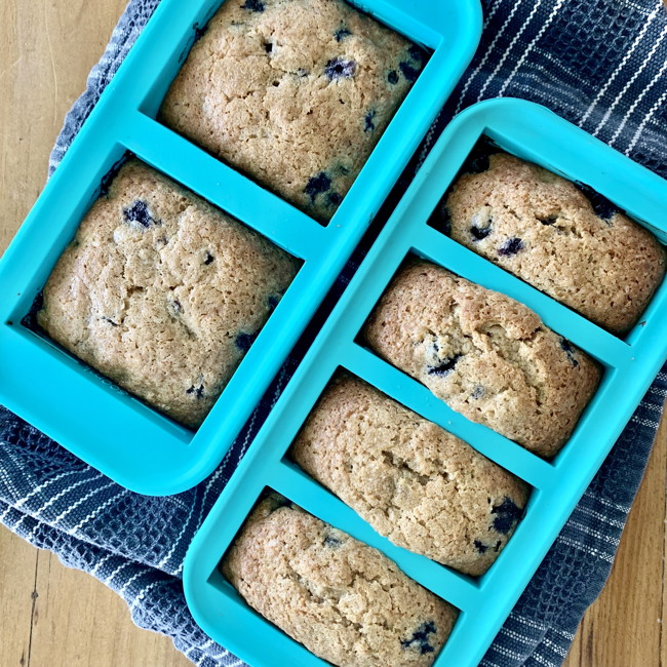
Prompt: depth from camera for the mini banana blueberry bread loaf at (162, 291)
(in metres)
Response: 0.635 metres

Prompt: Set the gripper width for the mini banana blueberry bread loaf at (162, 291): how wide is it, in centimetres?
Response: 11.5 centimetres

